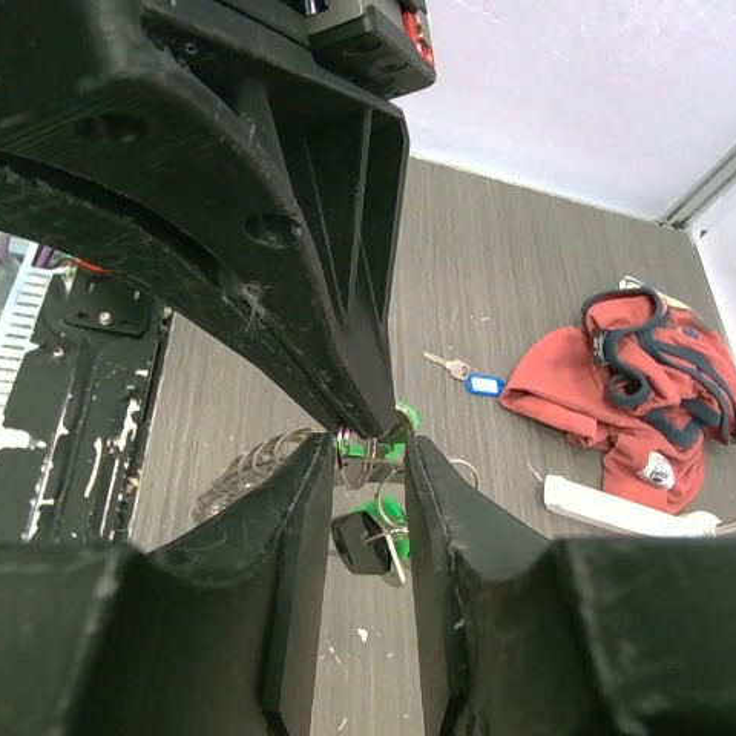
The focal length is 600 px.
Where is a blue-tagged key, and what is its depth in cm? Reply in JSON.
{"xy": [482, 384], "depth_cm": 63.4}
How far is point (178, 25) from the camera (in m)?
0.065
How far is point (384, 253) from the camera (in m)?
0.152
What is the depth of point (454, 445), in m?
0.593
